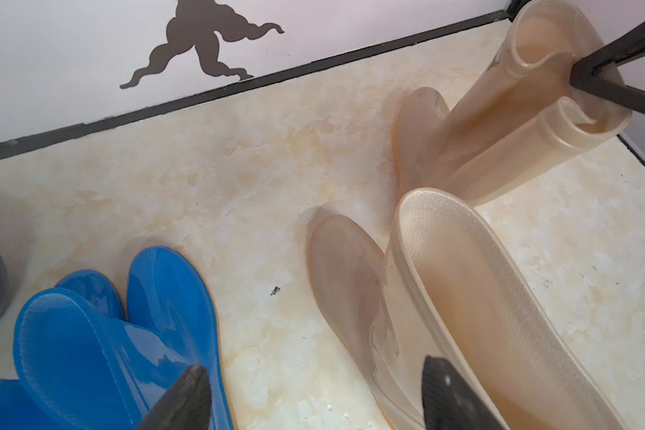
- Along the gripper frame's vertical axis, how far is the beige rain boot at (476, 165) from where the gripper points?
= down by 0.037 metres
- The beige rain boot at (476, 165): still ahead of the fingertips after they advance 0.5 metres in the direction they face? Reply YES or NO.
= NO
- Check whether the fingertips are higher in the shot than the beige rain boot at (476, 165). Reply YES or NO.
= NO
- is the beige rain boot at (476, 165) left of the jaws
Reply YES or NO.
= NO
